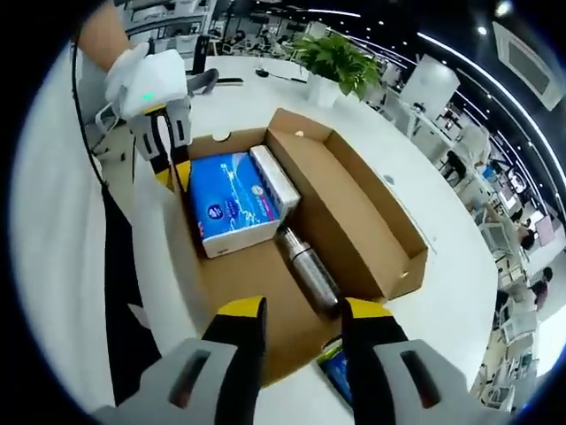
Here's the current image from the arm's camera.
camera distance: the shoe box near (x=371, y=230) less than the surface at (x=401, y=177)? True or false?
true
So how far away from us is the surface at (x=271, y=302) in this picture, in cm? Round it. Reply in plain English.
The z-distance from the camera to the surface at (x=271, y=302) is 22 centimetres.
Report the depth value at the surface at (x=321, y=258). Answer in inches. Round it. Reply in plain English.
The camera sees the surface at (x=321, y=258) at a depth of 9 inches.
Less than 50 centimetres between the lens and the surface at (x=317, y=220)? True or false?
true
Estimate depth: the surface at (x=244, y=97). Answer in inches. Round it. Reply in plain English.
The surface at (x=244, y=97) sits 21 inches from the camera.
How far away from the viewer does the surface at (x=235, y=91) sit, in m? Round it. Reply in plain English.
Seen from the camera, the surface at (x=235, y=91) lies at a depth of 0.55 metres.
